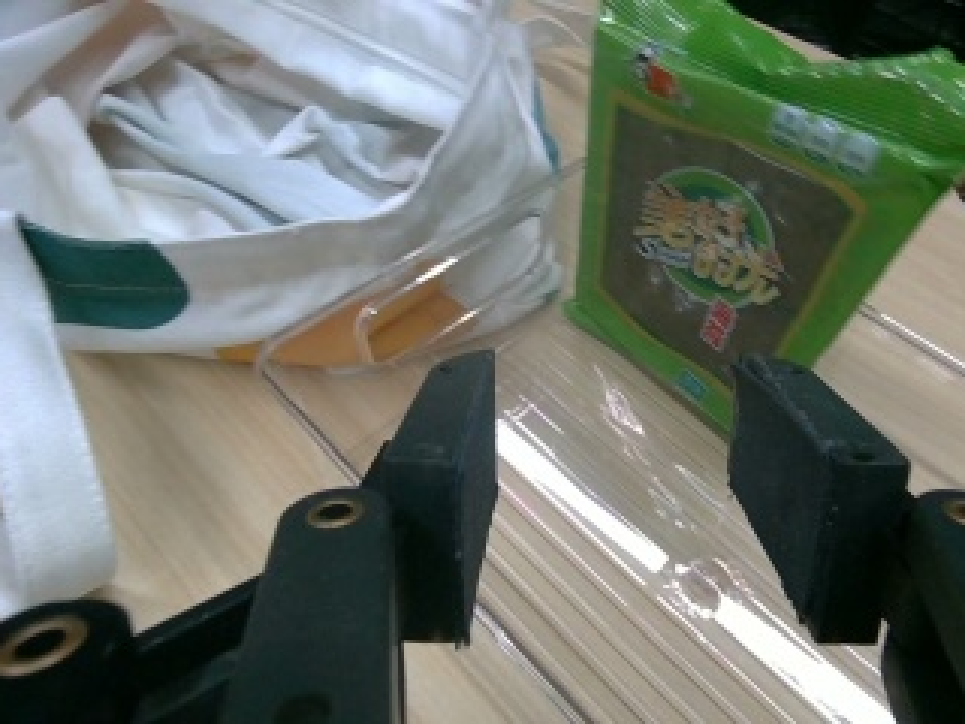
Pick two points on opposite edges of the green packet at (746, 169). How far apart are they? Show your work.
True size: about 10.4 cm
Edge pixels: (596, 56), (880, 269)
Apparent size = sqrt((880 - 596)^2 + (269 - 56)^2) = 355 px
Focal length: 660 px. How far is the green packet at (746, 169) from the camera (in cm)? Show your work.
Distance = focal length * true size / apparent size = 660 * 10.4 / 355 = 19.3 cm
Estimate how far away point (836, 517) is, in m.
0.075
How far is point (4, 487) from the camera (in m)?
0.184
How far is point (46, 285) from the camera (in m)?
0.213
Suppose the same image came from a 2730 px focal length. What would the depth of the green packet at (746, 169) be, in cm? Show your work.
Distance = focal length * true size / apparent size = 2730 * 10.4 / 355 = 80.0 cm
